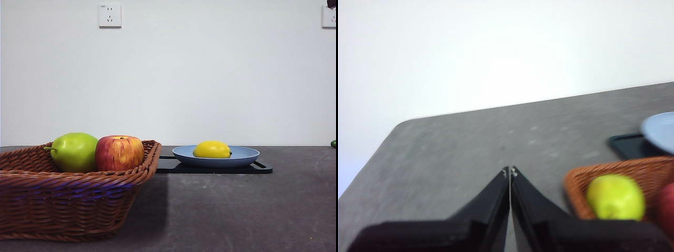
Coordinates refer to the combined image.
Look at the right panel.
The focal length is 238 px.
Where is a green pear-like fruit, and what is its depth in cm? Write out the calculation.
Location: (615, 197)
Endpoints: (586, 196), (644, 198)
Size in pixels = sqrt((644 - 586)^2 + (198 - 196)^2) = 58 px
Real size ≈ 7.4 cm
Depth = focal length * real size / size in pixels = 238 * 7.4 / 58 = 30.4 cm
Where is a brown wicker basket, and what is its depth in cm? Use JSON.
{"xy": [621, 171], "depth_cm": 38.0}
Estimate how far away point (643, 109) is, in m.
0.672
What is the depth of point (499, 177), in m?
0.115
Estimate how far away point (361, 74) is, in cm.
71.5
